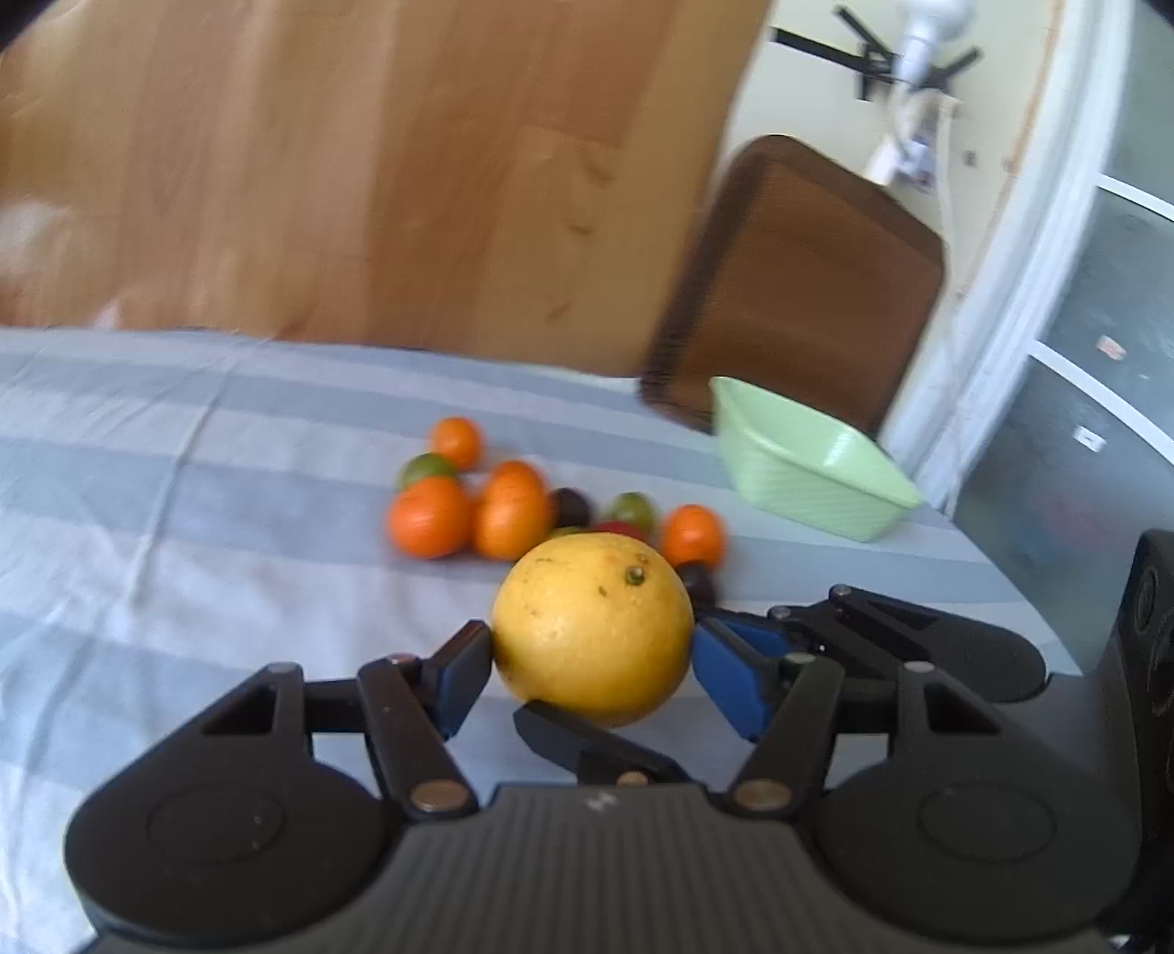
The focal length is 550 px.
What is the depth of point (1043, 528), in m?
0.525
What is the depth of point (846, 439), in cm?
51.3
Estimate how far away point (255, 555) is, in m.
0.200
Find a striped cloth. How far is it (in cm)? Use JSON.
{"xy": [193, 488], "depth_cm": 21.3}
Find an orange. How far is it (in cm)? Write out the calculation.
Pixel: (430, 518)
Opposite edges: (429, 477), (429, 558)
Size in the image = 558 − 477 = 81 px
Actual size ≈ 3.5 cm
Distance from the camera = focal length × actual size / size in the image = 550 × 3.5 / 81 = 23.8 cm
